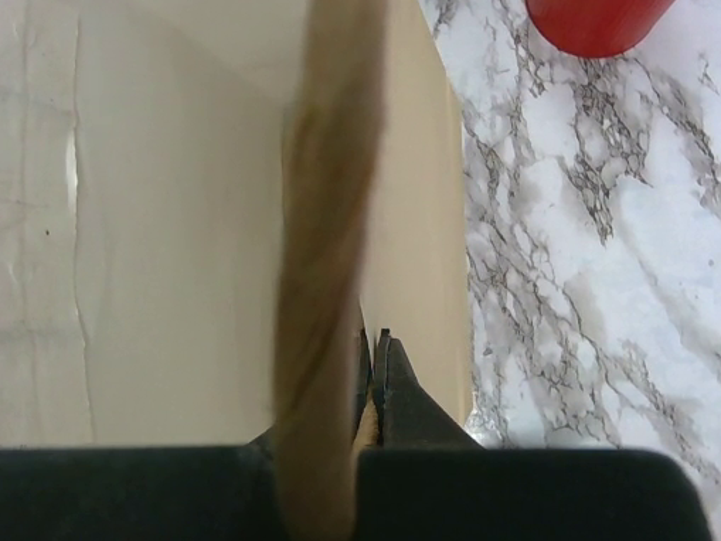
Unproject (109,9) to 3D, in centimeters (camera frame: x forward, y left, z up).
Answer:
(21.5, 9.4, 9.8)

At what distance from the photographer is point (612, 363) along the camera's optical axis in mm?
395

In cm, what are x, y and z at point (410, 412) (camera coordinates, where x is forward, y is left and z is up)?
(9.2, -0.8, -2.4)

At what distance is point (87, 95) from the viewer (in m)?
0.217

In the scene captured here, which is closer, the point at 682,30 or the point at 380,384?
the point at 380,384

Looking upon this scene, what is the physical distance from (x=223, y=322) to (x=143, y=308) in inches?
1.38

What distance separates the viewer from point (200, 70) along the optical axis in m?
0.236

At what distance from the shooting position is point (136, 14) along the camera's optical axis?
220 mm

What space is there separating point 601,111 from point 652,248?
0.111 metres

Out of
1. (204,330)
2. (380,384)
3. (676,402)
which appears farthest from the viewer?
(676,402)

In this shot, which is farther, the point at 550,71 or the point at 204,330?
the point at 550,71

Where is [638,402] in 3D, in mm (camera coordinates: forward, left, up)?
(391, -204, -97)

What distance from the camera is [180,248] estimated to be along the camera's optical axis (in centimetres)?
23.8

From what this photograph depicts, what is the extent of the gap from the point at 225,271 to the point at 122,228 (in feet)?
0.151

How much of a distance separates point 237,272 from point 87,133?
0.081 meters

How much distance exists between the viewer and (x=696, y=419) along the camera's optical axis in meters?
0.387

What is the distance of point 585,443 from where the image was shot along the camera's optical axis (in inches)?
15.42

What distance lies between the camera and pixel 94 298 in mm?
218

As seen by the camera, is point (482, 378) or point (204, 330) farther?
point (482, 378)

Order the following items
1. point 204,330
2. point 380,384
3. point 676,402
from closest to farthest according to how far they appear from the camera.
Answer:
point 380,384, point 204,330, point 676,402

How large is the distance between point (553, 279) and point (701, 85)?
0.191 metres

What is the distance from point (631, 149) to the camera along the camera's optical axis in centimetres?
40.7

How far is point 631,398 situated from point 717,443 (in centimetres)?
7.2
